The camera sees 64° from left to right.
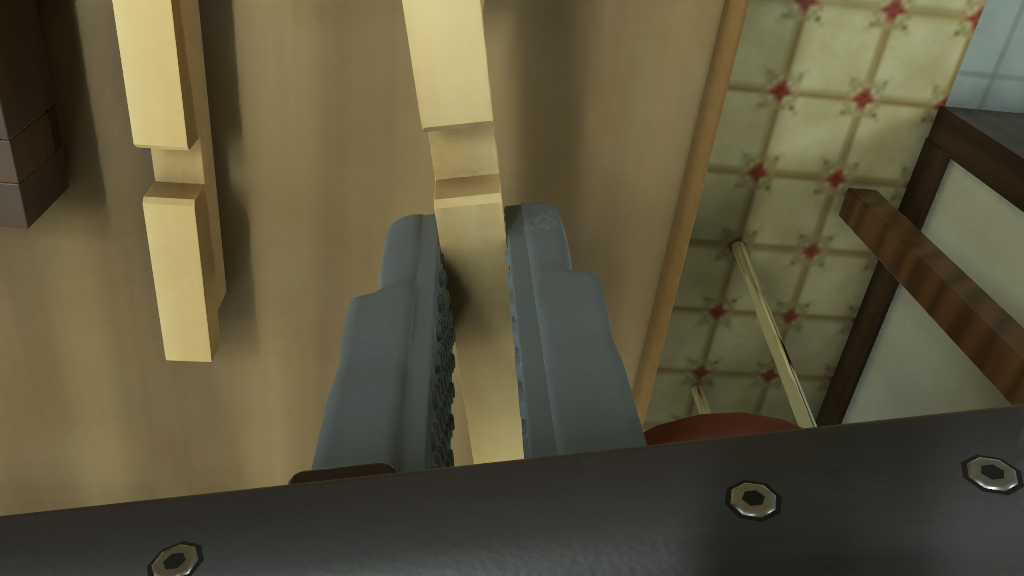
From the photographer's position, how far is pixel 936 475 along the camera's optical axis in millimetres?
71

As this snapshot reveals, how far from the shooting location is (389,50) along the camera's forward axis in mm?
198

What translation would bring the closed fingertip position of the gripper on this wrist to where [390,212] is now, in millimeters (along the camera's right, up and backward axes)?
(-26, 13, -57)

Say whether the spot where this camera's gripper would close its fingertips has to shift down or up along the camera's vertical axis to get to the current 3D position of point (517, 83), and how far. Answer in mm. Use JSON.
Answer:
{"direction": "up", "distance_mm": 44}

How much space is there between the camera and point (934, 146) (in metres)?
1.080

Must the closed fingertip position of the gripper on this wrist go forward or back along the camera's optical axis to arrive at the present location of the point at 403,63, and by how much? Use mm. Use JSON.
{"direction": "forward", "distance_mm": 36}

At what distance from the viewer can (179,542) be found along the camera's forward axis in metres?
0.073

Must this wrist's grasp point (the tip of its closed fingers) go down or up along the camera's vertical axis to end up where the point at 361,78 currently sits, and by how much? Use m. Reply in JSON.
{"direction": "up", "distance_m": 0.045}

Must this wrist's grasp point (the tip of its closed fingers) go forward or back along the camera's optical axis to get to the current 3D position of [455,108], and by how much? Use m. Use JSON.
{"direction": "back", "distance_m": 0.030}

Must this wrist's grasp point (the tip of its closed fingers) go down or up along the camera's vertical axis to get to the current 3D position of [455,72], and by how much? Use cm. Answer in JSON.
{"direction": "up", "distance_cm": 2.8}

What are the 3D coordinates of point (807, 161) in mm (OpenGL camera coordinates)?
(403, 172, -1109)

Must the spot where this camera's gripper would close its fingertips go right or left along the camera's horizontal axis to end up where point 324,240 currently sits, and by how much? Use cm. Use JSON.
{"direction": "left", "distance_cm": 4.5}

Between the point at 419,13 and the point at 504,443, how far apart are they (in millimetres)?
89

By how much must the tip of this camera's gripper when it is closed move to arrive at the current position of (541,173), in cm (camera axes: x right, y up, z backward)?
(1.5, 2.3, -5.3)

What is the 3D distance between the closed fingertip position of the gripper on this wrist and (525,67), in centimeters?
6.2

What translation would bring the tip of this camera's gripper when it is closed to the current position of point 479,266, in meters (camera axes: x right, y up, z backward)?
(0.001, -0.003, 0.015)

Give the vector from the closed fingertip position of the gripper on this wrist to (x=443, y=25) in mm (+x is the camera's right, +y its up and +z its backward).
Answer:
(-4, 34, 37)

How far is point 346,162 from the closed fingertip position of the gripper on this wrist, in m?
0.066
